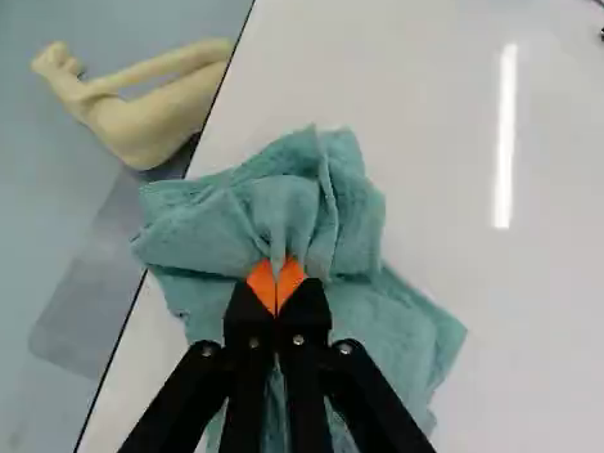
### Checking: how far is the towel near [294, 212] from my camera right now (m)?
0.156

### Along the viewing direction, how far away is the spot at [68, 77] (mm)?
969

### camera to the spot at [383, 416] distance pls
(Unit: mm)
102

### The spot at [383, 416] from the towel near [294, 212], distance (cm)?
9.2

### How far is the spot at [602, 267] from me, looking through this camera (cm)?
23.7

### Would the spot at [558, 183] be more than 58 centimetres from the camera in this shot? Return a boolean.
false

